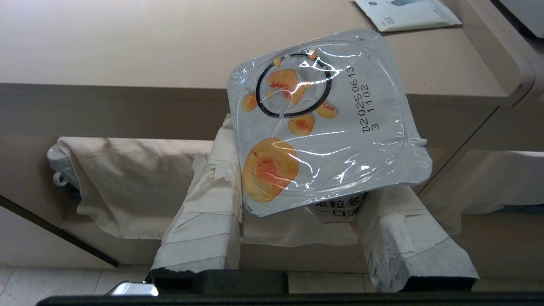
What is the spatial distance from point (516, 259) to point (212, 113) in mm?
979

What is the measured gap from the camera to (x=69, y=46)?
13.12 inches

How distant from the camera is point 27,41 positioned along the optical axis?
33.9 cm

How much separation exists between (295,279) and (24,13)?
39.21 inches

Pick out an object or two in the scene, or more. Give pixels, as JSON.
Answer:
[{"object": "cup", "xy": [323, 123]}]

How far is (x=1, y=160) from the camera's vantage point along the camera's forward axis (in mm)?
544

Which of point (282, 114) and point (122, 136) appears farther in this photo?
point (122, 136)

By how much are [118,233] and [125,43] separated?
53.3cm

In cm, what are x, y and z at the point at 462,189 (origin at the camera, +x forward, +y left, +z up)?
(64.2, -44.2, -8.5)

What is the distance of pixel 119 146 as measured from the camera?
63.4 centimetres

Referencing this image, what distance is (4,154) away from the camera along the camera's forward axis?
1.801ft

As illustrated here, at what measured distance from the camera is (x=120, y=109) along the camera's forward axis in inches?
12.60

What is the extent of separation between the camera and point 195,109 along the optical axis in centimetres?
31.6

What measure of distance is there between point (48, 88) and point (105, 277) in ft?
3.18

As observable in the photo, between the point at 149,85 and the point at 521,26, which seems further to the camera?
the point at 521,26

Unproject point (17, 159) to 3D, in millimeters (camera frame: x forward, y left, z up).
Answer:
(576, 545, -13)

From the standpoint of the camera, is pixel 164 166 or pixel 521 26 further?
pixel 164 166

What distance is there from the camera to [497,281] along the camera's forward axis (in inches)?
38.50
